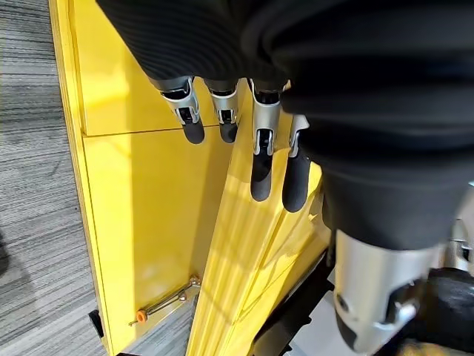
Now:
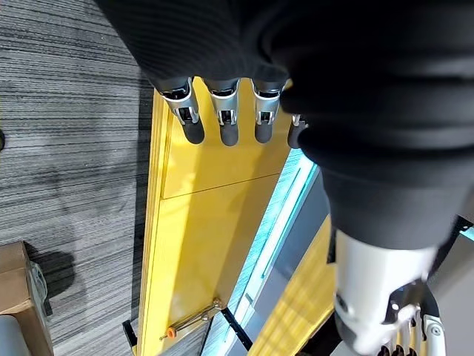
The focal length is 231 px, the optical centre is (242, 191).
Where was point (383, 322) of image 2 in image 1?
on the gripper
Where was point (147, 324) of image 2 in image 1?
[108, 310]
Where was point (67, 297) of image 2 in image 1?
[5, 285]
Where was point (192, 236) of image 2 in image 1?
[146, 196]
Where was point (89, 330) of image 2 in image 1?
[46, 324]
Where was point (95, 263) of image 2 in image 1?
[34, 242]
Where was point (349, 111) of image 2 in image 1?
on the gripper
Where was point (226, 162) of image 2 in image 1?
hidden
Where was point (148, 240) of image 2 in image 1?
[82, 199]
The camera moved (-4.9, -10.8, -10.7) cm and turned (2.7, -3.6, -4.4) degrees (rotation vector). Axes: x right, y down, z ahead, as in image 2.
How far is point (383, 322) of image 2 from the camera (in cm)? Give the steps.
Match in image 1: it moves with the camera, so can't triangulate
Depth by eye ~ 7.7 cm
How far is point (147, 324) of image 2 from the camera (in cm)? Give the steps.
Match in image 1: (108, 310)
Lens distortion: small
Corrected for the turn = (108, 310) rotated by (-2.7, 3.6, 4.4) degrees = (115, 310)
Disparity in x = 115 - 147 = -32 px
Pixels from centre = 115 - 242 = -127 px
Depth = (focal length * move right - pixels from centre * move ahead) / disparity = (231 * (-4.9) - (-127) * (-10.7)) / (-32) = (-1131.9 - 1358.9) / (-32) = -2490.8 / (-32) = 77.8 cm
